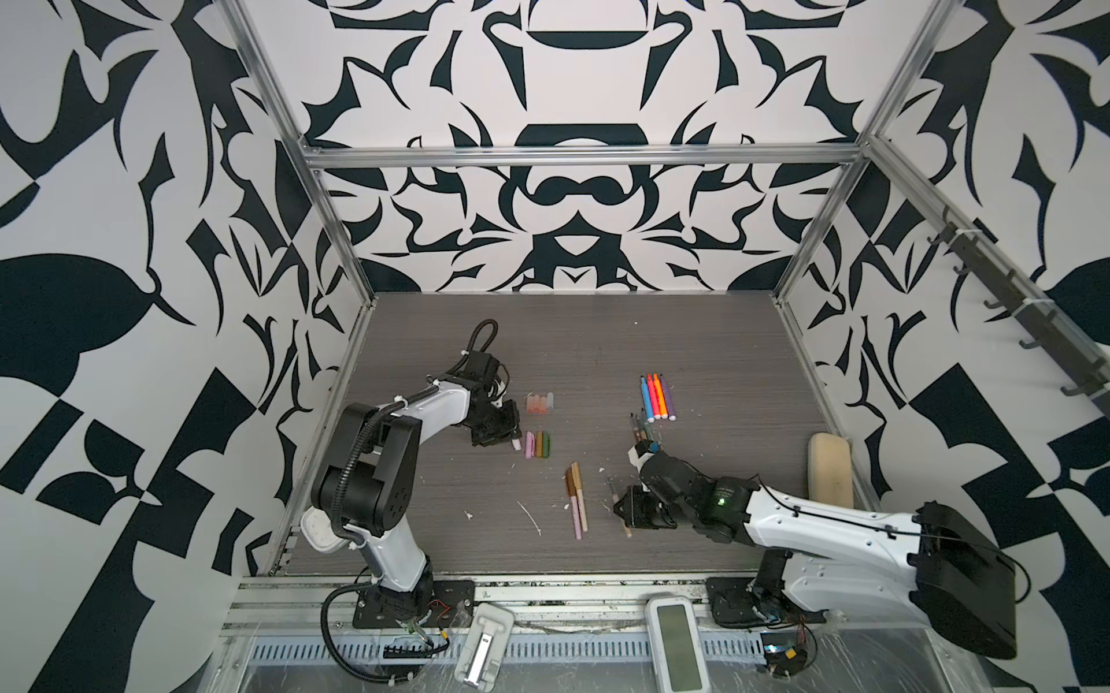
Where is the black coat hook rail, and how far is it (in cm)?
(1043, 326), 55.7 cm
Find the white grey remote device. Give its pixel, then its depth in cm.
(483, 652), 68.8 cm
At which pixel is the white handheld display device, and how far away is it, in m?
(677, 652), 0.670 m
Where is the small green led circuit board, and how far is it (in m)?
(783, 650), 0.718 m
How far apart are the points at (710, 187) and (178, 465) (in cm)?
113.6
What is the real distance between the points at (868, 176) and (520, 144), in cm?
76.2
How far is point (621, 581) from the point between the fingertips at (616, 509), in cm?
12.1
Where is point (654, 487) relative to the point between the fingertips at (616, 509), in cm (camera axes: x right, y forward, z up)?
3.3, -17.2, 9.9
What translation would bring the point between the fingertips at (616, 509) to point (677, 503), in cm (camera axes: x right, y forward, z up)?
6.3, -18.6, 8.1
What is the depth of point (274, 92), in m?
0.838
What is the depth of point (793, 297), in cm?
124.5
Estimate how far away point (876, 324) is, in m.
0.917
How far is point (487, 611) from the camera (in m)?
0.733
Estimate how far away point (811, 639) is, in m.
0.703
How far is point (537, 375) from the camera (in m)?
1.056
